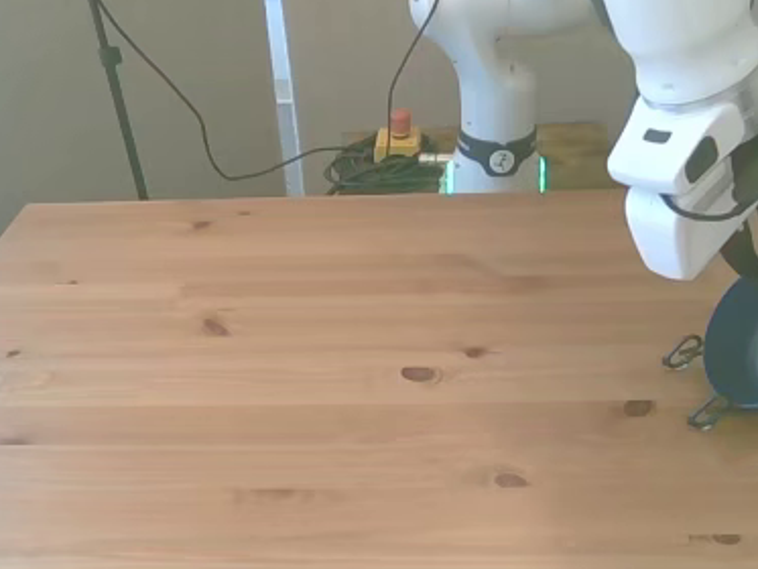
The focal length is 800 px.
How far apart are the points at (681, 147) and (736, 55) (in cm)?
6.6
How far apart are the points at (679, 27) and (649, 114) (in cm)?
8.1
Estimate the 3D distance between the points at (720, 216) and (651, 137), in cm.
8.7
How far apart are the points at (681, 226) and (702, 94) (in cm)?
9.3
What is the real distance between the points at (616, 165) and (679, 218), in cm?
5.7
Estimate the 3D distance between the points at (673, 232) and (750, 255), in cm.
11.6
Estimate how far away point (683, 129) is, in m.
0.542
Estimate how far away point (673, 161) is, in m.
0.536
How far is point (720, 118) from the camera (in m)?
0.531
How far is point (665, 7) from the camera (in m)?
0.494
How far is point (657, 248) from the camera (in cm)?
57.7
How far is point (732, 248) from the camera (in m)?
0.628
